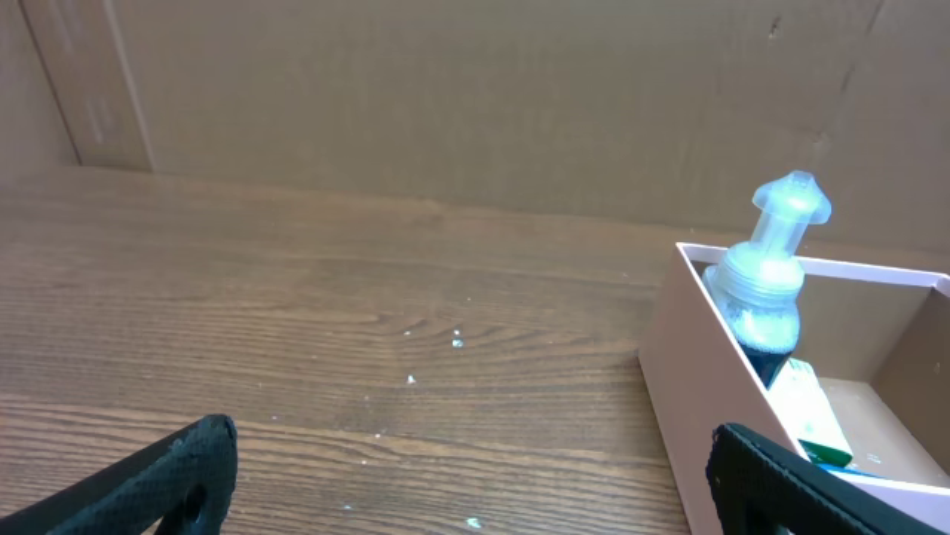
**Fingertips to the bottle: how far, in centimetres? Leave out the unit.**
22.2

